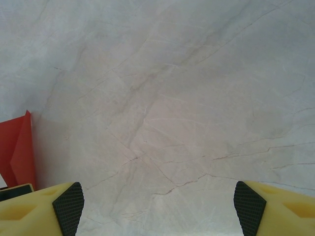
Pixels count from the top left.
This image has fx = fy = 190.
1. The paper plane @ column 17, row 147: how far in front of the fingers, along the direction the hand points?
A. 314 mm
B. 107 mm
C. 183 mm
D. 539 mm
C.
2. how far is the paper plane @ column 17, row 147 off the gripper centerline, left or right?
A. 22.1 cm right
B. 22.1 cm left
B.
